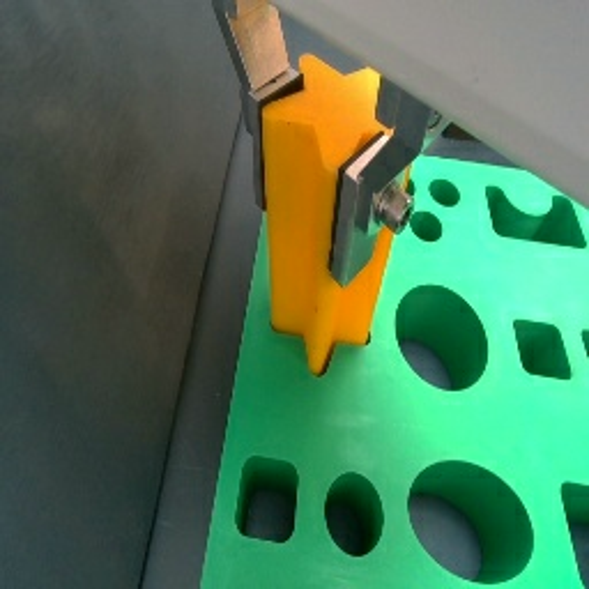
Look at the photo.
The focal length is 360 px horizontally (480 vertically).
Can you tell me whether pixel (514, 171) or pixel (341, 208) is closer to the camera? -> pixel (341, 208)
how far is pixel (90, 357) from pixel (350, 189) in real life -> 163 mm
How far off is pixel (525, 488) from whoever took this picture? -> 170 mm
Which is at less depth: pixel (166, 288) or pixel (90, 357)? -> pixel (90, 357)
